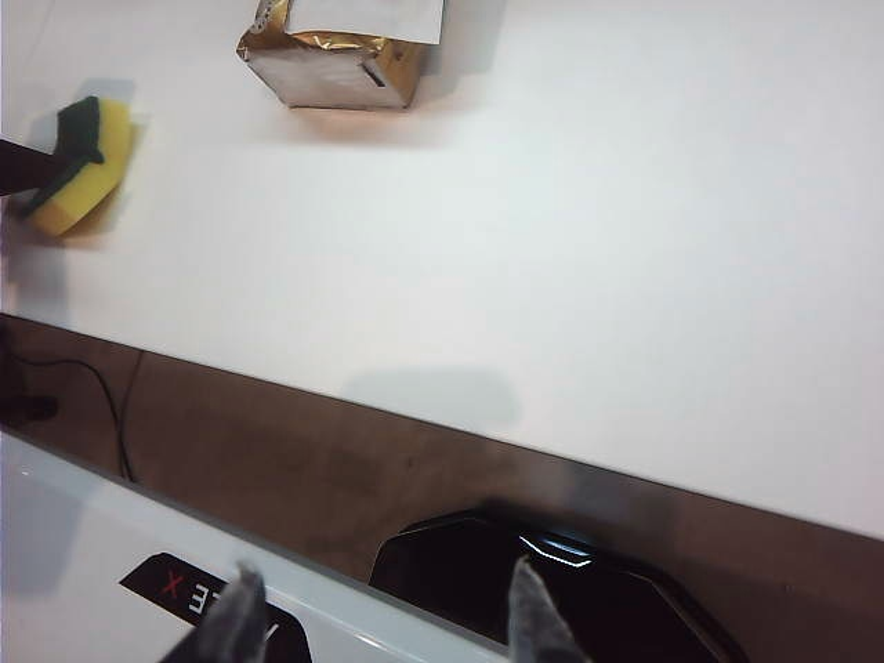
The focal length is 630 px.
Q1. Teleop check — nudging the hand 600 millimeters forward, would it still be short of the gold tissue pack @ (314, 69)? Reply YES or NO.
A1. NO

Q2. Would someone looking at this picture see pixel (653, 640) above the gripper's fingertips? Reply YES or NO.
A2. NO

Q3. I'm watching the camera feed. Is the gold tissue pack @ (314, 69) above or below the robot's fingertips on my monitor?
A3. above

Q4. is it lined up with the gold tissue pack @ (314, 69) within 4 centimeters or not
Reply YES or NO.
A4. NO

